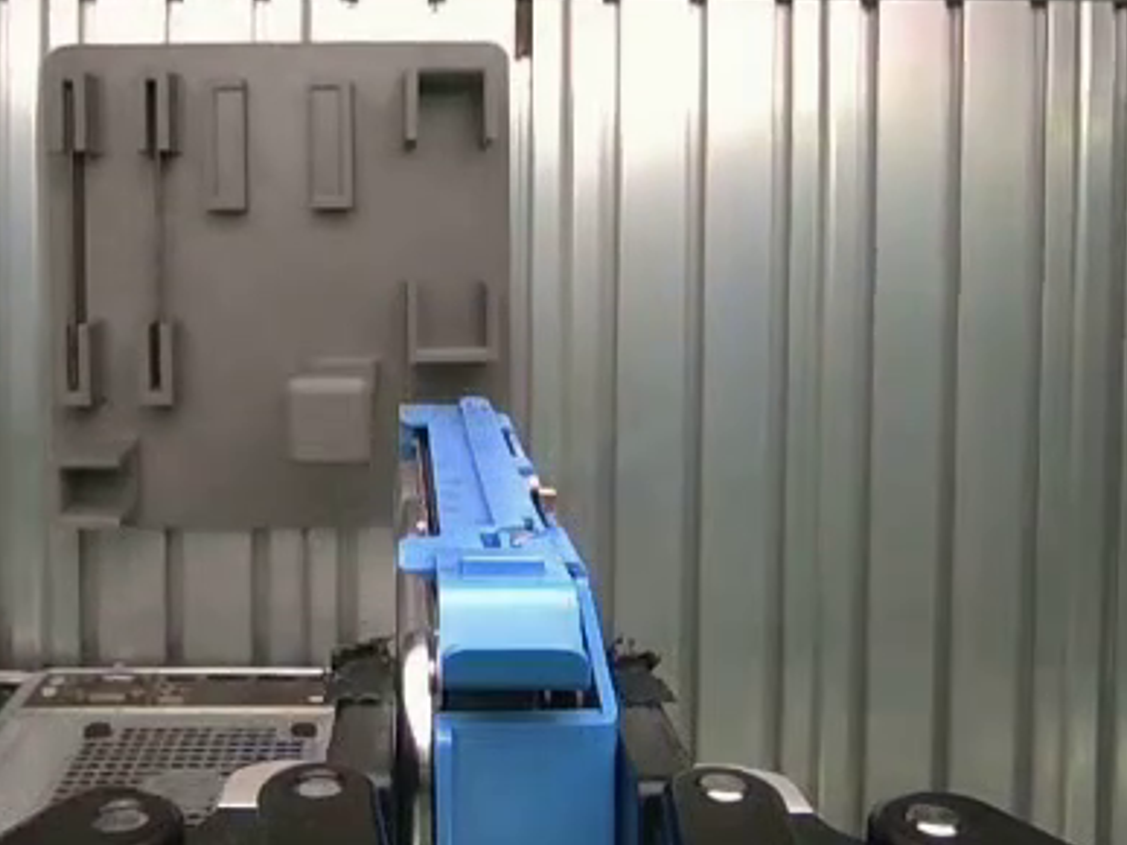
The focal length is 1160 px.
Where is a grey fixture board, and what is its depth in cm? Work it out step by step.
Location: (278, 219)
Edges: (275, 48), (275, 525)
Span in pixels = 525 - 48 = 477 px
Real span ≈ 21.4 cm
Depth = focal length × real span / span in pixels = 1160 × 21.4 / 477 = 52.0 cm
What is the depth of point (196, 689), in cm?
49.2
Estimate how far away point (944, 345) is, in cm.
52.9
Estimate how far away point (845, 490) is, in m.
0.530
